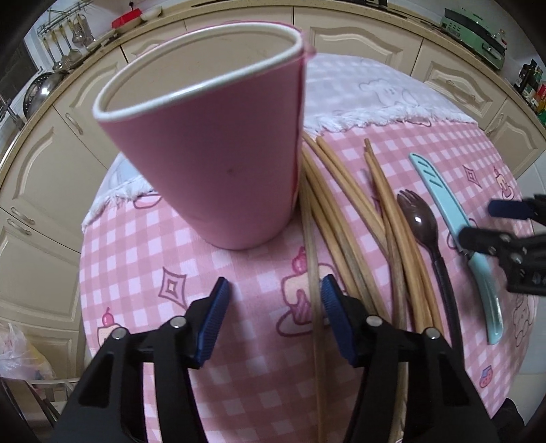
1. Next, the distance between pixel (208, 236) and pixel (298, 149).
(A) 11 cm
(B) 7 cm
(B) 7 cm
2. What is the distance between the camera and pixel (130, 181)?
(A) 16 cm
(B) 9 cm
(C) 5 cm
(A) 16 cm
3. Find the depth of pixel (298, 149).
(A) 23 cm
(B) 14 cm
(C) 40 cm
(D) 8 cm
(D) 8 cm
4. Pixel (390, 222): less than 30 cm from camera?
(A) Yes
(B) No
(A) Yes
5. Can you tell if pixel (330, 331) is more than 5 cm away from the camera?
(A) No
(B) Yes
(B) Yes
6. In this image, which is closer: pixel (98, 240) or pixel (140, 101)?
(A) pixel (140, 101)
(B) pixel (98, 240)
(A) pixel (140, 101)
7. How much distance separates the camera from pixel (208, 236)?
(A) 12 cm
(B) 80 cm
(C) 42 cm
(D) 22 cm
(A) 12 cm
